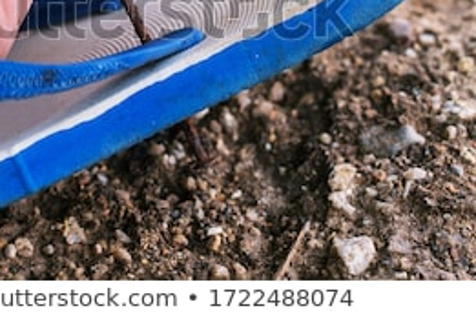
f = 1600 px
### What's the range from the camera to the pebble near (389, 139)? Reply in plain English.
Its depth is about 57.1 cm.

